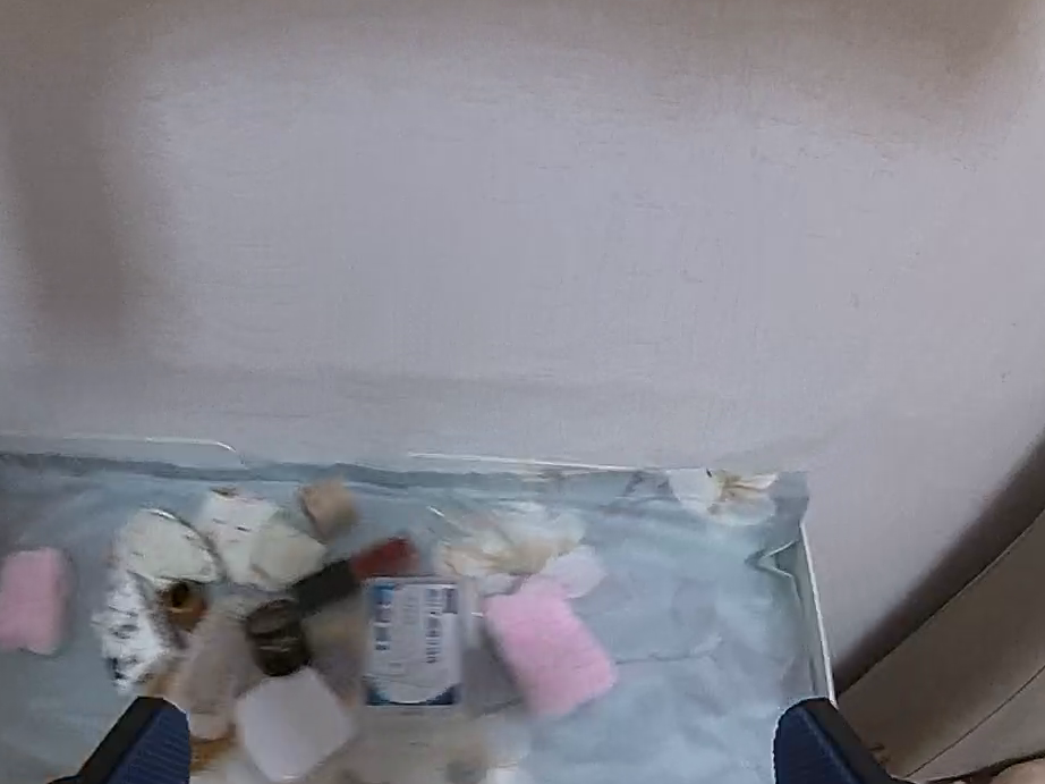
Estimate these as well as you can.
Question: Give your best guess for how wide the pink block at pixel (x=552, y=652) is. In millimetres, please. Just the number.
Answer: 52

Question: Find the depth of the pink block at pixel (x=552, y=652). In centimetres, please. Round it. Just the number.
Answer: 41

